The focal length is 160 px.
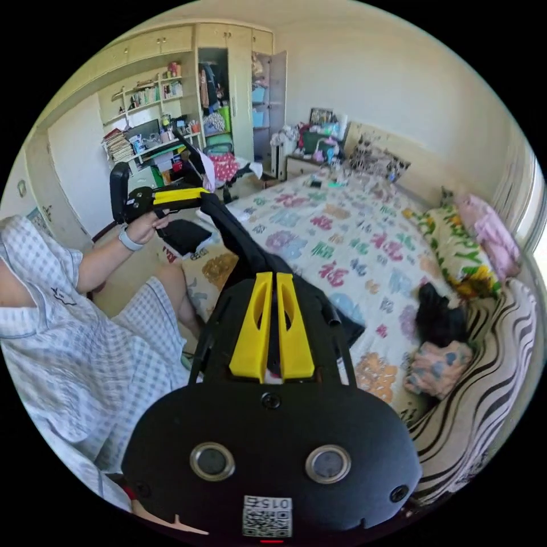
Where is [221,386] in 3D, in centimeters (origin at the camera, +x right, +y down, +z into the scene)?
(-1.9, 3.8, 4.8)

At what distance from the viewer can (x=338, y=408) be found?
41mm

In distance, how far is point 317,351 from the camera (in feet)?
0.215

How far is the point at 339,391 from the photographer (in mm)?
46

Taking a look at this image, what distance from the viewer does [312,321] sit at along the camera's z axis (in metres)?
0.080

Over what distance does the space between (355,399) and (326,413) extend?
0.012 meters

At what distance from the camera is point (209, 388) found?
47 mm

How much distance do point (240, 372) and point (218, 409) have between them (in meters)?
0.019

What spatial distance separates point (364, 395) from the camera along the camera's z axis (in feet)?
0.142

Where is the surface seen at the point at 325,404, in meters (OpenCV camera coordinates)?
(0.017, 0.042, 0.042)

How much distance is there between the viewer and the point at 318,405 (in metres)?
0.042

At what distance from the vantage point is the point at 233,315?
0.082 meters

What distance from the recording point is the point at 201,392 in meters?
0.045

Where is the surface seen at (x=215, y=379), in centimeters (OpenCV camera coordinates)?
(-2.4, 4.1, 5.4)
